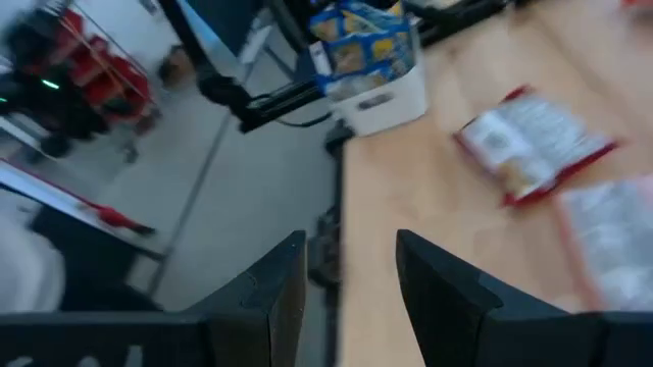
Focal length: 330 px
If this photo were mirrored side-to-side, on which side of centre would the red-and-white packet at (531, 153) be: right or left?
left
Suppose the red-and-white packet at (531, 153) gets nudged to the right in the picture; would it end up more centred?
no
